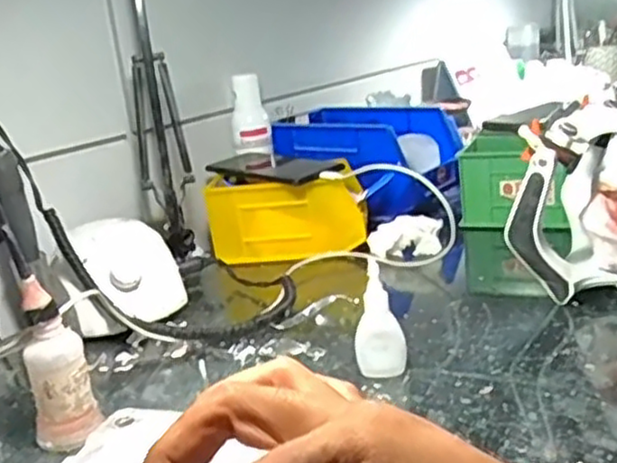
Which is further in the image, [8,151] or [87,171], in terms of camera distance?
[87,171]

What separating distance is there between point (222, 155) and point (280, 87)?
90.3 centimetres

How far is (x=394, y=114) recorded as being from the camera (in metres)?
0.963

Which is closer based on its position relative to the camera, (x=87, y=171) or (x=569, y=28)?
(x=87, y=171)

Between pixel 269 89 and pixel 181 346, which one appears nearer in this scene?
pixel 181 346

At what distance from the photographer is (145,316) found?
63.8cm

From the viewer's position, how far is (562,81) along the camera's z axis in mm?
1254

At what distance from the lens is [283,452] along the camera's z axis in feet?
0.720

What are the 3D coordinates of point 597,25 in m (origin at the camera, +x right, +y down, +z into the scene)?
(0.644, -0.458, 1.602)

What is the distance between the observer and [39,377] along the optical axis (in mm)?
468

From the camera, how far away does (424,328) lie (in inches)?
23.29

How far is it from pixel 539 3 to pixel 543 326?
116.7 cm

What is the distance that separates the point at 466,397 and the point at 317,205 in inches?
12.91

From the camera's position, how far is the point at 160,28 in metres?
1.721

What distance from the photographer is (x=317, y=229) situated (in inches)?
30.57

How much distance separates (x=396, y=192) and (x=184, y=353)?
0.353 metres

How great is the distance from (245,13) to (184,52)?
0.610 ft

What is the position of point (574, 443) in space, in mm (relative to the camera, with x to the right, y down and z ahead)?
(156, 124, 420)

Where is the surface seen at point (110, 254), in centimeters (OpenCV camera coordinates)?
(-17.8, 2.0, 65.3)

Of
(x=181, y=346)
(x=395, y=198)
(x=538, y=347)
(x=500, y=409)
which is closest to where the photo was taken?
(x=500, y=409)

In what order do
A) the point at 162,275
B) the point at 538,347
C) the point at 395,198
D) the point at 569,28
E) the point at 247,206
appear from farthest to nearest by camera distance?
the point at 569,28 > the point at 395,198 > the point at 247,206 > the point at 162,275 > the point at 538,347

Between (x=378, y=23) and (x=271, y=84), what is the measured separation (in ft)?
1.054

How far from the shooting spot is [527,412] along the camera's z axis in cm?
45.7
